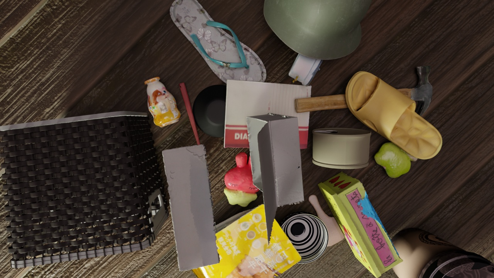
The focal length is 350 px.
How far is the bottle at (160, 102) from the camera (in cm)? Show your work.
Opposite edges: (151, 78), (169, 124)
Real size across the line of sight ≈ 11.2 cm
Size in pixels = √((169 − 151)² + (124 − 78)²) = 49 px
Depth = focal length × real size ÷ size in pixels = 350 × 11.2 ÷ 49 = 80.0 cm
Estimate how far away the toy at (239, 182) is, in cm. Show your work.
Opposite edges: (236, 155), (250, 203)
Real size across the line of sight ≈ 11.7 cm
Size in pixels = √((250 − 236)² + (203 − 155)²) = 50 px
Depth = focal length × real size ÷ size in pixels = 350 × 11.7 ÷ 50 = 81.9 cm
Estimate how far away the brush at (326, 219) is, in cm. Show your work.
Opposite edges: (314, 194), (334, 244)
Real size across the line of sight ≈ 13.4 cm
Size in pixels = √((334 − 314)² + (244 − 194)²) = 54 px
Depth = focal length × real size ÷ size in pixels = 350 × 13.4 ÷ 54 = 86.9 cm
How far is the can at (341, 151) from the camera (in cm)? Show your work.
Opposite edges: (312, 148), (369, 148)
Real size across the line of sight ≈ 12.9 cm
Size in pixels = 369 − 312 = 57 px
Depth = focal length × real size ÷ size in pixels = 350 × 12.9 ÷ 57 = 79.2 cm
